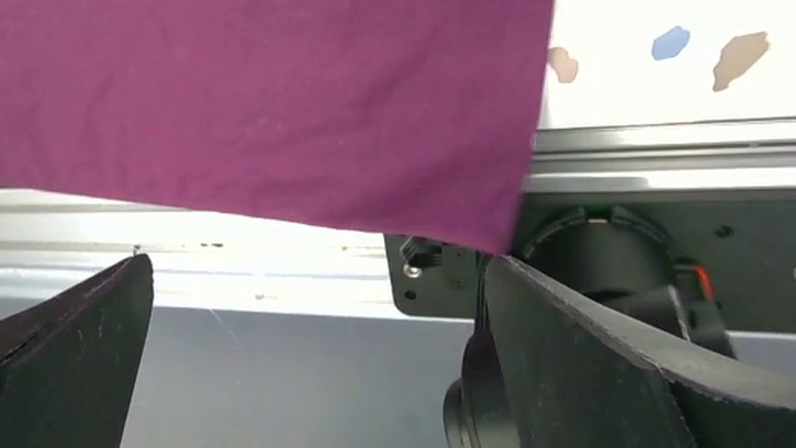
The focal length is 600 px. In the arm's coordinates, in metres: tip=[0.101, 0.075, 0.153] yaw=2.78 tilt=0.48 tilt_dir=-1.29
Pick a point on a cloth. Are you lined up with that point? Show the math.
Cloth: pixel (279, 20)
Spot straight below the gripper: (416, 91)
Offset right in the picture ≈ -0.065 m
Offset up in the picture ≈ 0.028 m
Picture right, in the arm's axes = (cos(yaw), sin(yaw)) = (cos(2.78), sin(2.78)) = (-0.935, 0.354)
Picture up, in the arm's axes = (-sin(yaw), cos(yaw)) = (-0.354, -0.935)
Move = offset right × picture right + offset up × picture up = -0.065 × (-0.935, 0.354) + 0.028 × (-0.354, -0.935) = (0.051, -0.049) m
Target = tip + move = (0.101, 0.075) + (0.051, -0.049) = (0.152, 0.026) m
Distance to move = √(0.051² + (-0.049)²) = 0.071 m
Lined up (within 0.02 m)? 0.071 ≥ 0.02, so no
